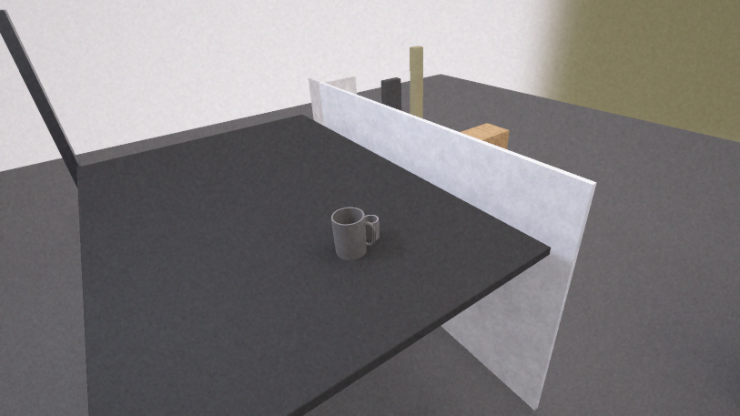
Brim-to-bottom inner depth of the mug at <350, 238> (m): 0.117
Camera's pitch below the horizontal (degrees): 31
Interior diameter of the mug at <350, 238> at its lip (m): 0.084
